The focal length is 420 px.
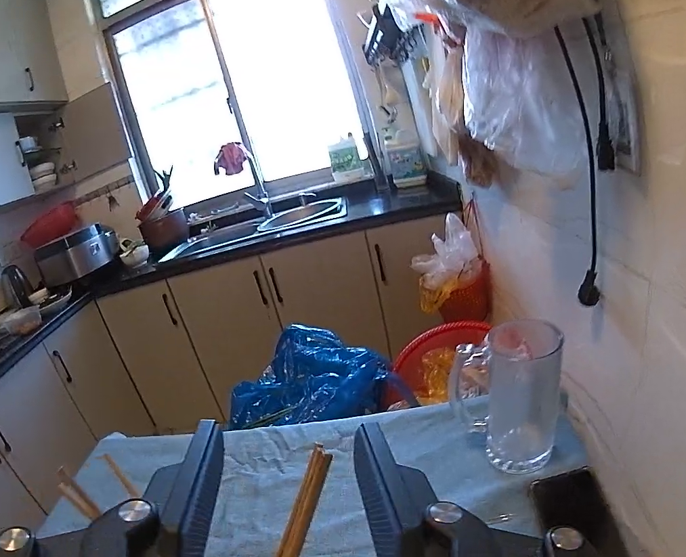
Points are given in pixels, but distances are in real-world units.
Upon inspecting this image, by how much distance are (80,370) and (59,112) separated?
138.0 centimetres

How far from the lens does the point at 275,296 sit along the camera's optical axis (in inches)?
57.02

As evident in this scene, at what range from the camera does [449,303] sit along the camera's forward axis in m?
1.17

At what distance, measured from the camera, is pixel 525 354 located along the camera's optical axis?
15.21 inches

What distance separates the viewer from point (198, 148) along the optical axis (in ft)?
6.24

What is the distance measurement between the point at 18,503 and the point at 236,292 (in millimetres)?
1037

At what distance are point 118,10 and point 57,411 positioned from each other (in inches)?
77.73

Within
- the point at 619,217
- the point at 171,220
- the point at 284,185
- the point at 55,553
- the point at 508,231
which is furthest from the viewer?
the point at 284,185

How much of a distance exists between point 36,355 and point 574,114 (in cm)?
150.6

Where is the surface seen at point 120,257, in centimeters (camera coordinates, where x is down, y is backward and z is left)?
(-10.7, -158.5, 93.2)

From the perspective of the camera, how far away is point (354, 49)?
5.464ft

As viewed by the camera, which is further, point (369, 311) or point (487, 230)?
point (369, 311)

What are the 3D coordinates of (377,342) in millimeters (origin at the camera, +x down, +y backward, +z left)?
(231, -1500, -127)

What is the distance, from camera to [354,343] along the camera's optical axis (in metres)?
1.50

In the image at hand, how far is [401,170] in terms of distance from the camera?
5.604 feet

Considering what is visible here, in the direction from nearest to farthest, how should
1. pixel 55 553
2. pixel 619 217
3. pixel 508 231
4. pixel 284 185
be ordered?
pixel 55 553, pixel 619 217, pixel 508 231, pixel 284 185

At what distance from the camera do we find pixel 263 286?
56.52 inches

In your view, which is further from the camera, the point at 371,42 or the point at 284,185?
the point at 284,185

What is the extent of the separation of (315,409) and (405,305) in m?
0.81

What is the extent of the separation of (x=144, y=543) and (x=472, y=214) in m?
1.25

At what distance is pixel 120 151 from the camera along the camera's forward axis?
5.845 feet

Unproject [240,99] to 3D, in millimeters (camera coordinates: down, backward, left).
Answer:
(-868, -1817, 458)

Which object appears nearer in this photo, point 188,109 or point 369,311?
point 369,311
